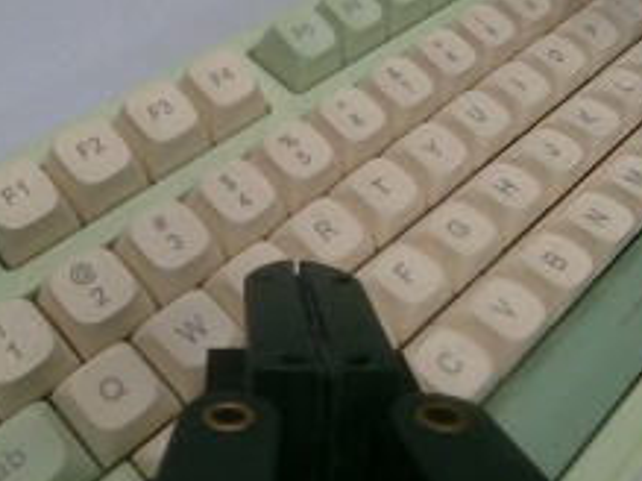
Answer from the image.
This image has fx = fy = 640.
### i need the depth for pixel 139,285
Report lengths in millimeters.
123 mm

### Which lies at a shorter distance from the camera: pixel 315,288 or pixel 326,197?
pixel 315,288

### Pixel 611,432 and pixel 391,124: which of them is farther from the lens?
pixel 391,124

### What depth would a depth sensor at the camera report for pixel 186,297 in millimeters?
124 mm

### From this vantage point, how far off is pixel 16,470 in millimeters?
98 mm

### Between pixel 139,285 and pixel 315,288, how far is it in millimeters?
47 mm

### What is the true 3D distance from pixel 391,124 to pixel 326,197 in millimeters?
30 mm

### Length of the straight line joining pixel 611,432 and pixel 16,470 in millimeters?
112 mm

